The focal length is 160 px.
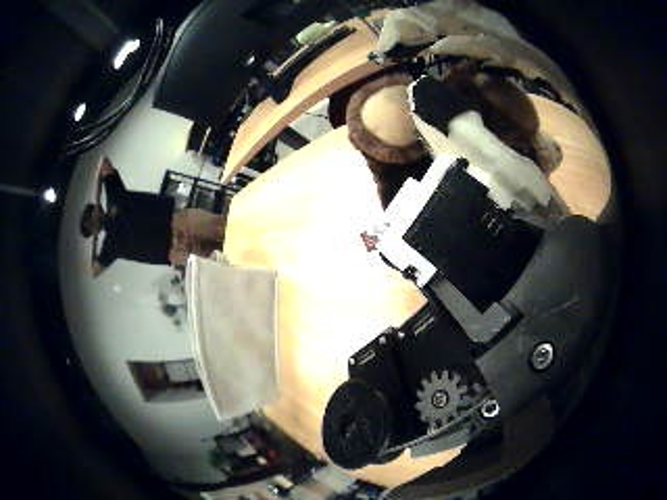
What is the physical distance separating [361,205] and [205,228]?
1.126 m

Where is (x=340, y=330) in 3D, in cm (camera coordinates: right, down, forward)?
(1.1, 11.8, 20.4)

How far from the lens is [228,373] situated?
0.646 ft

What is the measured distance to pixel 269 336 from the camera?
0.280m

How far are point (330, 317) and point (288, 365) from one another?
168 mm

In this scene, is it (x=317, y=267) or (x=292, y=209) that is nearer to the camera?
(x=317, y=267)

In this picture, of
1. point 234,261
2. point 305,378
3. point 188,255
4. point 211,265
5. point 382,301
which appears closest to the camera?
point 382,301

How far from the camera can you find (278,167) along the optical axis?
0.382m

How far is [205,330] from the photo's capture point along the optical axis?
18.6 centimetres

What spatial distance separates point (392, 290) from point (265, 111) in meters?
0.598

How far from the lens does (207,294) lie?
0.200m

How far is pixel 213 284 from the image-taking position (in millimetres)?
210

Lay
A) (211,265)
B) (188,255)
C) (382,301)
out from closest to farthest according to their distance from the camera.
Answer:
(382,301) → (211,265) → (188,255)

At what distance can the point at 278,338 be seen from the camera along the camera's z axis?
290 millimetres

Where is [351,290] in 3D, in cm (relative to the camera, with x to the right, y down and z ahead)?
(2.5, 5.9, 20.4)

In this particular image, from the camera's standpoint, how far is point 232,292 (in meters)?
0.233

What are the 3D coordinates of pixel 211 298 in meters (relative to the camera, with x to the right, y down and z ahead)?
(-0.193, 0.084, 0.204)

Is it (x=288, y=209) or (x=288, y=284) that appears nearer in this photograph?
(x=288, y=284)

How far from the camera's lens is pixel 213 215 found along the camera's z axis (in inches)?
38.77

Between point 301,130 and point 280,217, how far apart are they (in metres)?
2.082

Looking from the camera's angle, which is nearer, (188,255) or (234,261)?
(234,261)

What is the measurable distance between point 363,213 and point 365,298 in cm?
11.1

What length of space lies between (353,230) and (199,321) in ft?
0.902
